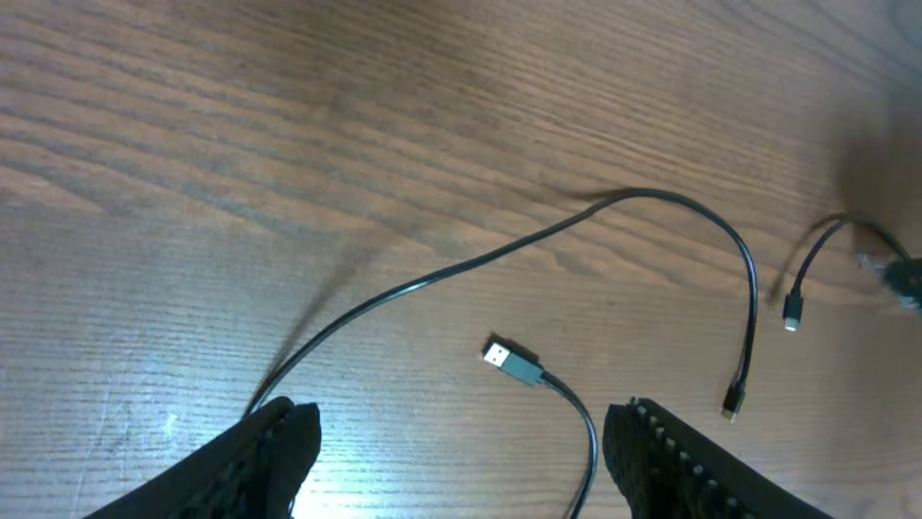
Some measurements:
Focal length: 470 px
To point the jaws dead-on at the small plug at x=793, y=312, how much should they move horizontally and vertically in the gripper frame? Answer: Right: 10.6 inches and down: 5.2 inches
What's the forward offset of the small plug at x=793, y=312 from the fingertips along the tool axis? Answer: Roughly 9.9 inches
